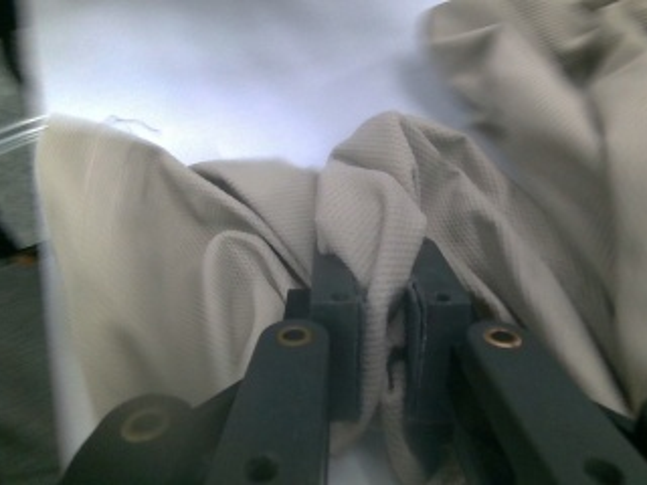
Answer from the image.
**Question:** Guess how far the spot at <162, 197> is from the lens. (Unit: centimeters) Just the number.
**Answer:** 13

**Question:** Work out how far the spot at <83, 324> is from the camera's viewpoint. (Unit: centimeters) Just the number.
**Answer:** 10

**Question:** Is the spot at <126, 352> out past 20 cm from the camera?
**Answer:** No

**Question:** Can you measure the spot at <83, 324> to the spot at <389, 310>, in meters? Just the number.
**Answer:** 0.07

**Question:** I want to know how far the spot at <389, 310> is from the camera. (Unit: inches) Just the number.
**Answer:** 3

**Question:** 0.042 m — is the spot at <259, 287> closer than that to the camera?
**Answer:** No

